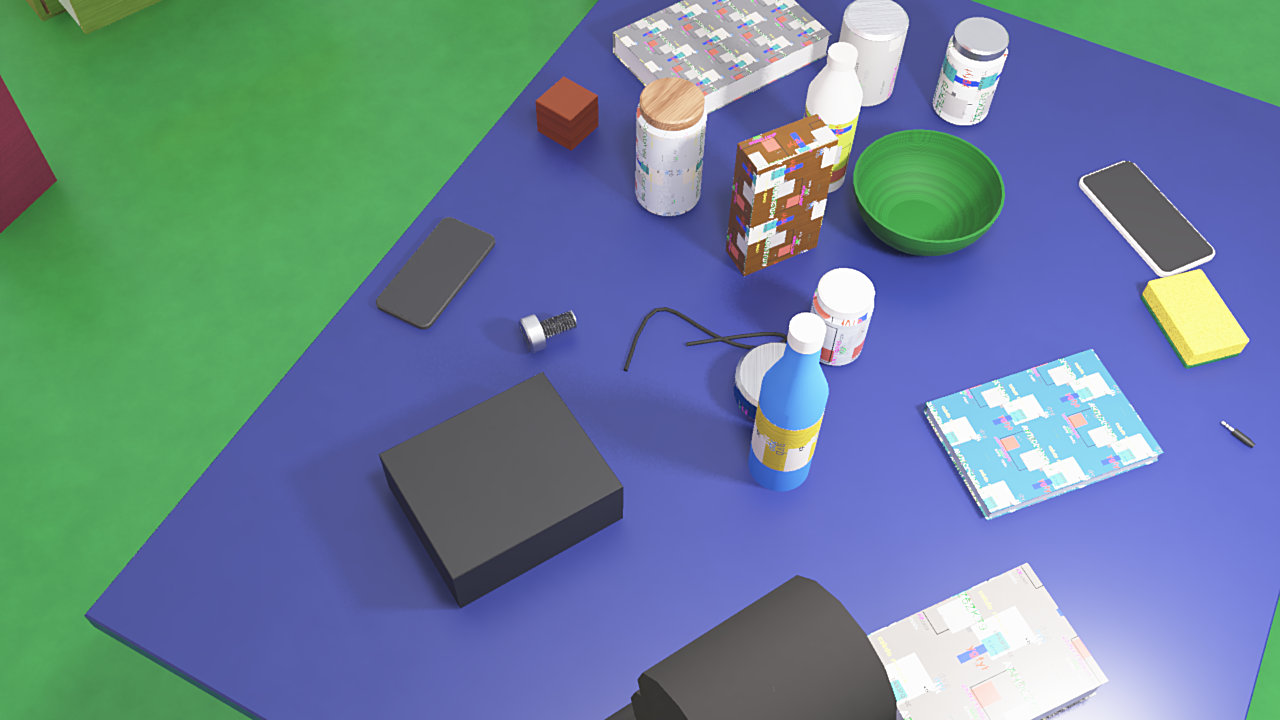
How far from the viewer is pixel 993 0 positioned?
2745mm

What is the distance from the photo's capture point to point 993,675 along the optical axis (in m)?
1.095

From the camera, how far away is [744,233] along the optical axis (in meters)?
1.329

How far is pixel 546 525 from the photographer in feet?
3.724

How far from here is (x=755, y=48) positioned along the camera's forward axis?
5.020 ft

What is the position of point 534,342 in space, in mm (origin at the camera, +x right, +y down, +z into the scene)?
(-107, -18, 1291)

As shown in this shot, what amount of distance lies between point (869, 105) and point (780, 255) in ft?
0.871

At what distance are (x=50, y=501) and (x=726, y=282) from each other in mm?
1271

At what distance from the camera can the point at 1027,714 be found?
1.076 m

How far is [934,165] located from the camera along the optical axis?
143.3cm

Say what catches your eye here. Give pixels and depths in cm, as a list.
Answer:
- plug (1239, 435): 126.6 cm

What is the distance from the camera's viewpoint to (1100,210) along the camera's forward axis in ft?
4.710

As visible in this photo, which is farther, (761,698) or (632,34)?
(632,34)

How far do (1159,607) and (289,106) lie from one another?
194.8 cm

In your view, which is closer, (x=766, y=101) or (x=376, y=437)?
(x=376, y=437)

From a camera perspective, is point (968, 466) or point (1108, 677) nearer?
point (1108, 677)

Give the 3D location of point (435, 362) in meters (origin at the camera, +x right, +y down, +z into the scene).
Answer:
(-0.211, 0.003, 1.309)

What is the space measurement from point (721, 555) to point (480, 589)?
22.6 centimetres
